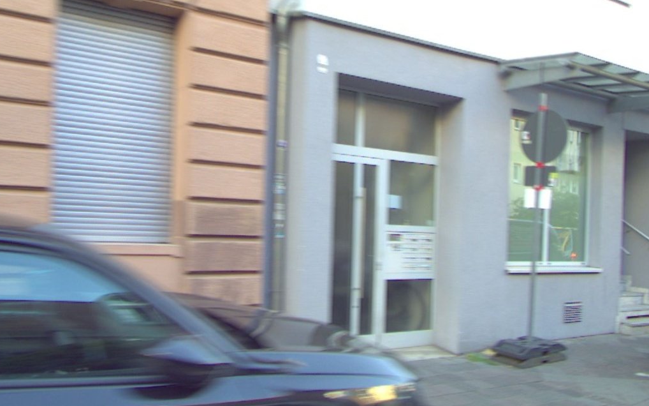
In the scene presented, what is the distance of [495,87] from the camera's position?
8.35 m

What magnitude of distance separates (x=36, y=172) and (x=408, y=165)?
17.1 feet

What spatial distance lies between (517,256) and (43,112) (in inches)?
255

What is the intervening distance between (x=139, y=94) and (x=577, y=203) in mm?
6950

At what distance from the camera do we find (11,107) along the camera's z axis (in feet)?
15.5

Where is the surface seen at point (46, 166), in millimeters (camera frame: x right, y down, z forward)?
(-2268, -289, 4866)

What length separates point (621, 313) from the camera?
1063 cm

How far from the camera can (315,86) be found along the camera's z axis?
647cm

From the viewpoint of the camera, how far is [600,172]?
995cm

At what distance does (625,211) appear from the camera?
1141 cm

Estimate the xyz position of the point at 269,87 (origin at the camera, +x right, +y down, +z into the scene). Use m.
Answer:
(-0.58, -1.13, 6.46)

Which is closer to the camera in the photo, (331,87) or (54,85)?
(54,85)

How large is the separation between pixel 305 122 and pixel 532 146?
2.91m

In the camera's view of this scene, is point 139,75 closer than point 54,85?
No

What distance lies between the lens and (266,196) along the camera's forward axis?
6.52m

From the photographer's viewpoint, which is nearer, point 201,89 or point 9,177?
point 9,177

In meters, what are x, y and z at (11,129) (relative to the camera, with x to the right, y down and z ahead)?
(-2.47, -0.57, 4.67)

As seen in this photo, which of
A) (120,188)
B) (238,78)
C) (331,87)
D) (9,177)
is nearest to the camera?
(9,177)

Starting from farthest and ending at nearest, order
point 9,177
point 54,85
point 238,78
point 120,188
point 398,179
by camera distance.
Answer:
point 398,179 → point 238,78 → point 120,188 → point 54,85 → point 9,177

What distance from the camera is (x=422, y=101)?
8.08 metres

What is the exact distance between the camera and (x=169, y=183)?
5917 mm

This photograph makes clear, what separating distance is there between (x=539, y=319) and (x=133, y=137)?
6.06 meters

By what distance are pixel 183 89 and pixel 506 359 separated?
4726 mm
